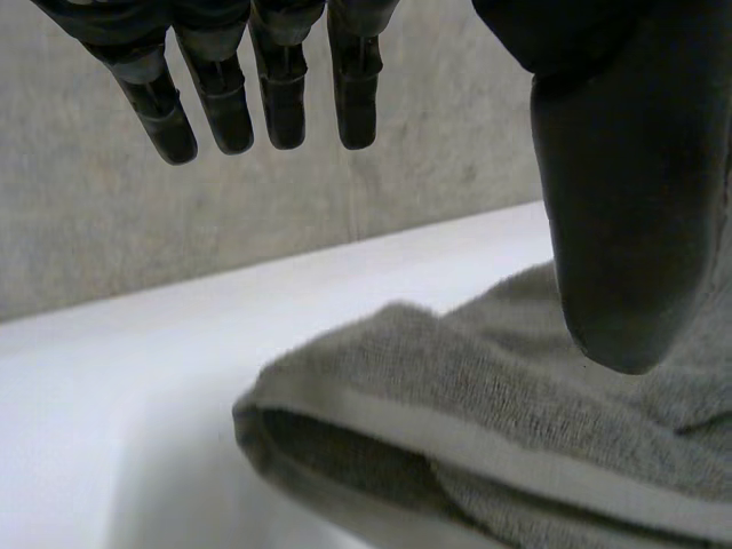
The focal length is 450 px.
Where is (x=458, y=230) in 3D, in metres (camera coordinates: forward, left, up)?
(0.698, -0.141, 0.074)

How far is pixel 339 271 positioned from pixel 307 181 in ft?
0.471

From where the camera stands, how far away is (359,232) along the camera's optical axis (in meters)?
0.687

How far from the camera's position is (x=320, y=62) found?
59.7 cm

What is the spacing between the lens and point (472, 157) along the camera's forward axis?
2.394ft

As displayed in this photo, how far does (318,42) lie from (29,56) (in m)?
0.327

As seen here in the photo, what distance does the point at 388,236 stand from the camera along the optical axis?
0.696 meters

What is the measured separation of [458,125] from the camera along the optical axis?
2.305 feet

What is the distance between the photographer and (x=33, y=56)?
48.3 cm

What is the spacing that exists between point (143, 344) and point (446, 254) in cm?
38.3

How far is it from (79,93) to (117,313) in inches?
10.09

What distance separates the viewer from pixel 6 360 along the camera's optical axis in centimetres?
45.0

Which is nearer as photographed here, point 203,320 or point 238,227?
point 203,320

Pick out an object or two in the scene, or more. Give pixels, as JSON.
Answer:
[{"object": "towel", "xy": [480, 413]}, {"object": "table", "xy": [116, 400]}]

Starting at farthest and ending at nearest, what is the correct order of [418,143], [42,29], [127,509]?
[418,143] → [42,29] → [127,509]

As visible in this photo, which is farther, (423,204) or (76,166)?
(423,204)

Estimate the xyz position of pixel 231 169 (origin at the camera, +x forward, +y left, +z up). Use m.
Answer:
(0.591, 0.179, 0.143)

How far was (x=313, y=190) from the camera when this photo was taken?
0.641 metres
